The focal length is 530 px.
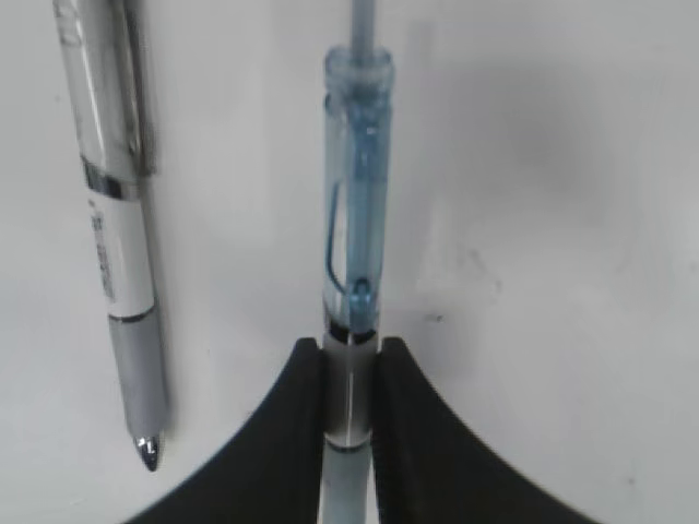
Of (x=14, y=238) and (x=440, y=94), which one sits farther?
(x=14, y=238)

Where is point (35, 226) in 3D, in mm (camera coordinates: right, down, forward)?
(-83, -4, 143)

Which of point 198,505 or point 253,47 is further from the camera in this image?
point 253,47

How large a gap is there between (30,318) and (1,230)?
2.7 centimetres

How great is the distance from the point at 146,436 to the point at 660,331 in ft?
0.479

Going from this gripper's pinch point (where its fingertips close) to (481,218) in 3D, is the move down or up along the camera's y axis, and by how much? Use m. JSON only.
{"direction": "up", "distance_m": 0.031}

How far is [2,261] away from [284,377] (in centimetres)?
9.8

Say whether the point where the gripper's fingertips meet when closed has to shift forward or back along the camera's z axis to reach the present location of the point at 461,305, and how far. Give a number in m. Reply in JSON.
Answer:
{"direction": "forward", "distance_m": 0.022}

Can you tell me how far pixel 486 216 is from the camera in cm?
13.3

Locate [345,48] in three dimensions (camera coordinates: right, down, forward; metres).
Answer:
(-0.001, -0.043, 0.119)

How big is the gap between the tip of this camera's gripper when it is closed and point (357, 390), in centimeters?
1.2

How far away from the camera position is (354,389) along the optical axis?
0.111 meters

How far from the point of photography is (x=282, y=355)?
0.153m

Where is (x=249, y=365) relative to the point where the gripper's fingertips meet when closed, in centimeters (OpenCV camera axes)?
(-2.8, 1.0, 3.4)

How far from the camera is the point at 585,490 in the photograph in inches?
6.54

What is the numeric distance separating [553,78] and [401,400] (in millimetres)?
78

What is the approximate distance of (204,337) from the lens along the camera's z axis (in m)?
0.153

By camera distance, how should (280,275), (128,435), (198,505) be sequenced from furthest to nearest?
(128,435) → (280,275) → (198,505)

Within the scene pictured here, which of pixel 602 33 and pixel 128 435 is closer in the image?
pixel 602 33

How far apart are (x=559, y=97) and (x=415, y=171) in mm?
36

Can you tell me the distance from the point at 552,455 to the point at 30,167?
165mm

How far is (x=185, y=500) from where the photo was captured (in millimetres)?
64

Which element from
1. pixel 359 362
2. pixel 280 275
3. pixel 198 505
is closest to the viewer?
pixel 198 505

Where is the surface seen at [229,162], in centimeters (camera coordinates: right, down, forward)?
(-3.0, -2.0, 13.2)

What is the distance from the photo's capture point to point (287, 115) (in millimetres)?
126

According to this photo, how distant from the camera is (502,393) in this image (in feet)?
0.504

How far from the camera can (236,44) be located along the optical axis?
12.1 centimetres
